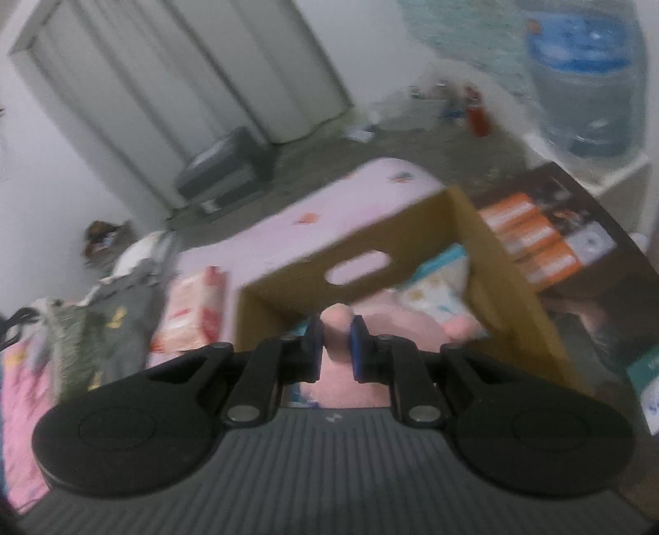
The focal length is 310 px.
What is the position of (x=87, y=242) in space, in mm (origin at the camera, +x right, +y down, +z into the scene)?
(-2472, -114, 2321)

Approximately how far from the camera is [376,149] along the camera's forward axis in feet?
5.38

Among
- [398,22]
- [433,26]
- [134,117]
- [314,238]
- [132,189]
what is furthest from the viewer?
[132,189]

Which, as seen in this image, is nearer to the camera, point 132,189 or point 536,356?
point 536,356

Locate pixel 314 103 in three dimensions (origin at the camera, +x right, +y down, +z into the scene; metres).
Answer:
(-0.156, -1.141, 2.128)

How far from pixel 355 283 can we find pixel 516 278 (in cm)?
20.4

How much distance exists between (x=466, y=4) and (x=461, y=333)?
47.06 inches

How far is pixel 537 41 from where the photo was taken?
1.124ft

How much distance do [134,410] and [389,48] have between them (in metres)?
2.08

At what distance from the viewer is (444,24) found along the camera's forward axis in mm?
1048

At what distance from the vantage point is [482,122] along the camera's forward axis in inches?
48.35

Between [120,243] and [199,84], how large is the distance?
5.099 ft

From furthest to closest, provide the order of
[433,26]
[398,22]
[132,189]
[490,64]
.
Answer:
[132,189], [398,22], [433,26], [490,64]

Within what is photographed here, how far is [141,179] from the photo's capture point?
2.47 m

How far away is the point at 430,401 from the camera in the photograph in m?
0.06

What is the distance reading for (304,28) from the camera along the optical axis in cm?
169.1

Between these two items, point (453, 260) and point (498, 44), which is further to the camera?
point (498, 44)

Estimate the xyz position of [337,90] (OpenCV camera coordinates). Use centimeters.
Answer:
(1.9, -122.0, 206.0)

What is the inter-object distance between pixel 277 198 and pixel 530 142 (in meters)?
1.51

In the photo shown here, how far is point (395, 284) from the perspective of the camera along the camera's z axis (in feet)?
1.24

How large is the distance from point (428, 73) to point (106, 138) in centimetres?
274.8

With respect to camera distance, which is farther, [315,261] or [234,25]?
[234,25]

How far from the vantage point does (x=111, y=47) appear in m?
1.53
